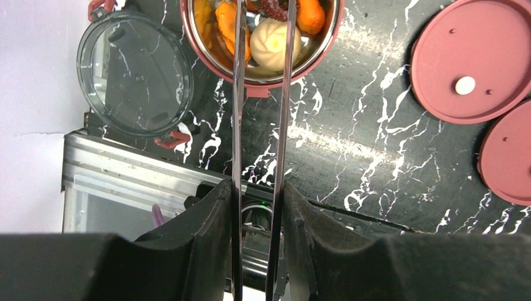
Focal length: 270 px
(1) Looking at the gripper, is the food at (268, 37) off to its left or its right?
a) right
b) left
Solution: a)
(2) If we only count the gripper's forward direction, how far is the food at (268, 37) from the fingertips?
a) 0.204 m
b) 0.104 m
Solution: a)
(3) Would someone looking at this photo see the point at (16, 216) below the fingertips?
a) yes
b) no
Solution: a)
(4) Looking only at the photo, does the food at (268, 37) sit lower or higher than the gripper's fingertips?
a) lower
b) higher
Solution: b)
